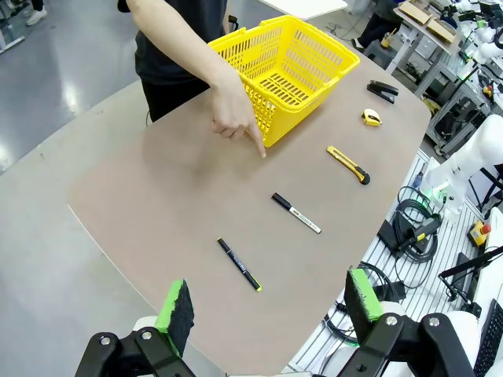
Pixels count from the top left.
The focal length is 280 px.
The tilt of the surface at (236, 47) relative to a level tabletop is 83 degrees.
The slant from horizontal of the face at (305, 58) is 84 degrees.
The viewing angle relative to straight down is 30 degrees.
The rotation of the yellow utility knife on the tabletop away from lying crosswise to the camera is 45 degrees.
